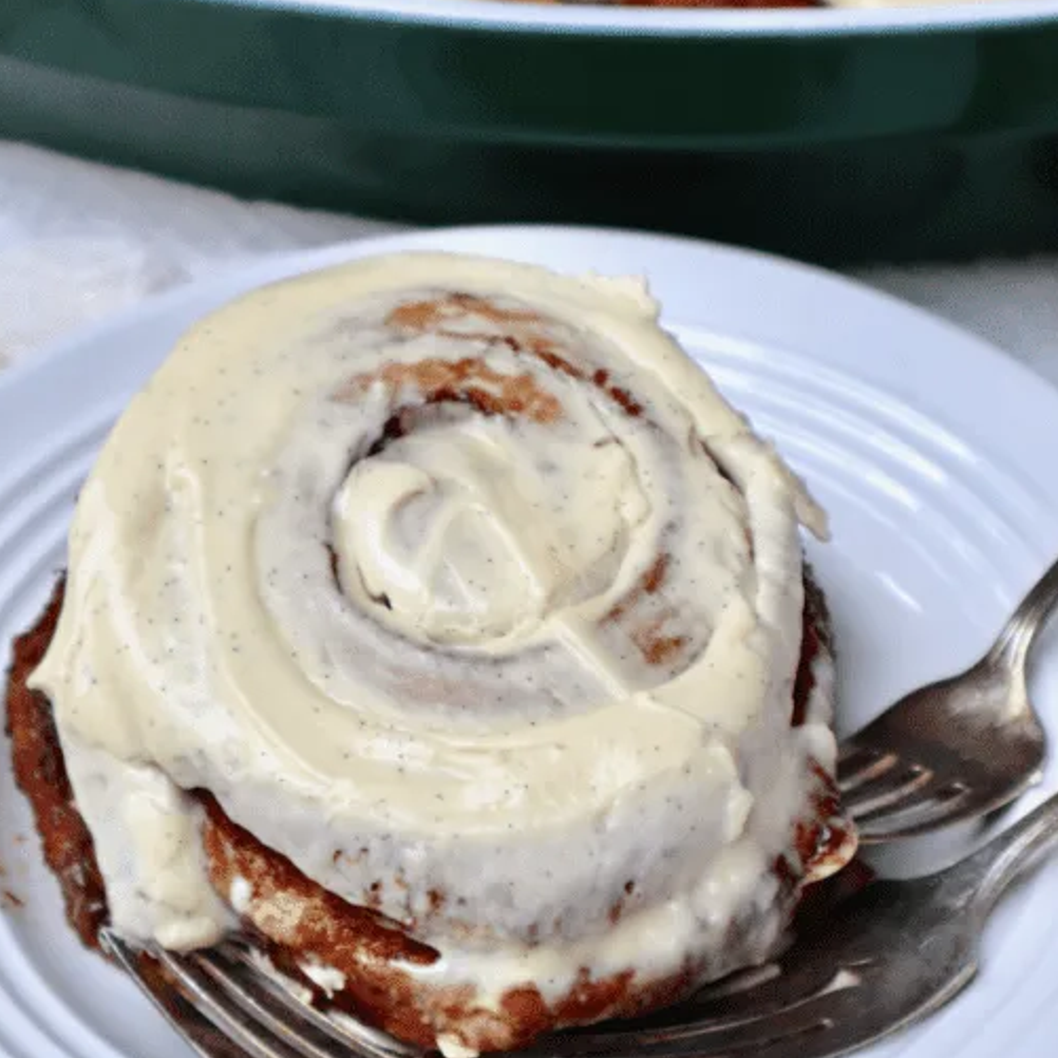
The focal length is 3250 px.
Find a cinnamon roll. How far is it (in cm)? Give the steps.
Pixel: (440, 655)
Edges: (72, 529), (852, 833)
Span in the image = √((852 - 72)² + (833 - 529)²) = 837 px
Real span ≈ 11.3 cm
Depth = focal length × real span / span in the image = 3250 × 11.3 / 837 = 43.9 cm
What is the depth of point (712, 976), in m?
0.430
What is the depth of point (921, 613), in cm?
49.5
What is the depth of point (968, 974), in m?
0.421
